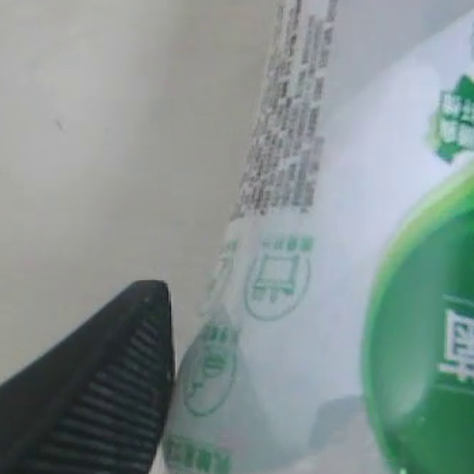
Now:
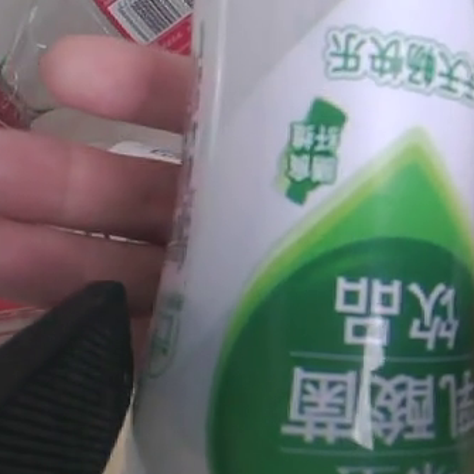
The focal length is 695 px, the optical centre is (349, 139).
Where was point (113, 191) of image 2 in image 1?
out of view
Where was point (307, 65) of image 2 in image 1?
moved
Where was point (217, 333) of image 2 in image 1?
moved
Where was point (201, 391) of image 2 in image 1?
moved
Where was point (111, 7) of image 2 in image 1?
out of view
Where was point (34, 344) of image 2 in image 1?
on the gripper
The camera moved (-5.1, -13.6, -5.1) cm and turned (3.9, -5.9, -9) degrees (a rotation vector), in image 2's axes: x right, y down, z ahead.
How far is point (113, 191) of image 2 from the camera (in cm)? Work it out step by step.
Same point in image 1: out of view, so can't triangulate
Depth ≈ 14.2 cm
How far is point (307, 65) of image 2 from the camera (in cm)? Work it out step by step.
Same point in image 1: it moved, so can't triangulate
Depth ≈ 9.5 cm
